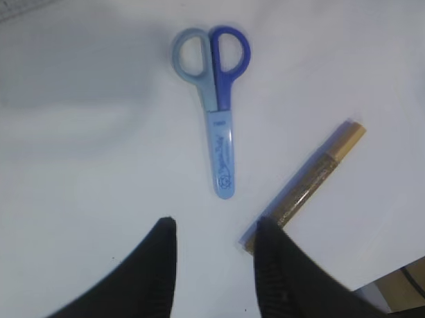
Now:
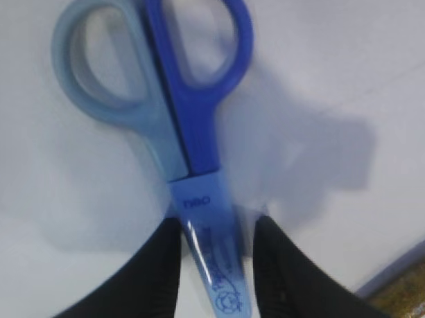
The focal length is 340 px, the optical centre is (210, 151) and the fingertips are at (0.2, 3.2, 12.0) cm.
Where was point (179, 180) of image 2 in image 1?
[213, 112]
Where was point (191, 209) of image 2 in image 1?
[216, 126]
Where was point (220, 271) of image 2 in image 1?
[223, 162]
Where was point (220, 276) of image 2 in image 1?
[223, 165]
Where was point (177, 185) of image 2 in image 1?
[212, 114]
